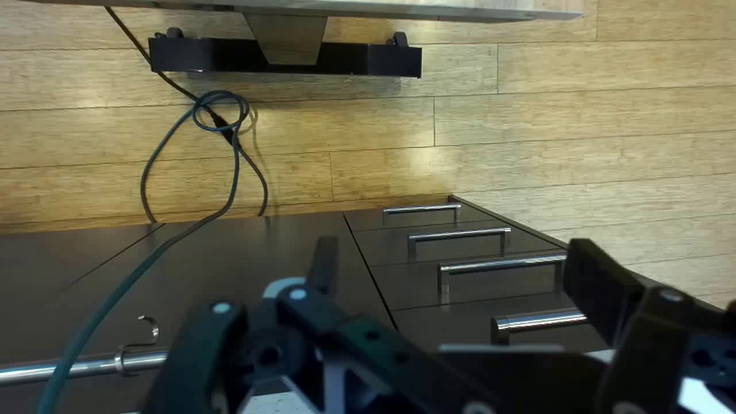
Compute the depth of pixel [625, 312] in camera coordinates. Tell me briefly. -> Maybe 4.9 inches.
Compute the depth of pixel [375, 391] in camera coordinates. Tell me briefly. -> Maybe 3.2 inches.
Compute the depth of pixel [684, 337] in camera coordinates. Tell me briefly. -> Maybe 3.6 inches.
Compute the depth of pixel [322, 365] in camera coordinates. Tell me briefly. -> Maybe 3.9 inches.
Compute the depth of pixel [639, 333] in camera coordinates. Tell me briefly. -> Maybe 3.7 inches.
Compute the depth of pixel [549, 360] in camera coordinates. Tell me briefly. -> Maybe 3.8 inches.
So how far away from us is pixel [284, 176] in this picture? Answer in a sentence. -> It's about 44.4 inches away.
